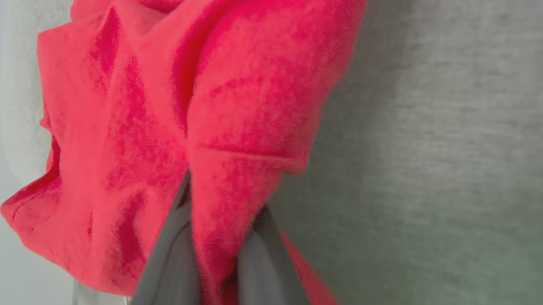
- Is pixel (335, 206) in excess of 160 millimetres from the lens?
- no
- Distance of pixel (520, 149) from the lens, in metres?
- Approximately 0.090 metres.
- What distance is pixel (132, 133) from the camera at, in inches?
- 5.1 inches.
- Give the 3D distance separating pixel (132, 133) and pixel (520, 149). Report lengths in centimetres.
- Roughly 12.7 centimetres.
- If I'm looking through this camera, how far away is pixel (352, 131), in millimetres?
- 112 millimetres from the camera.
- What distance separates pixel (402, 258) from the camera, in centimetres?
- 11.0 centimetres or so.
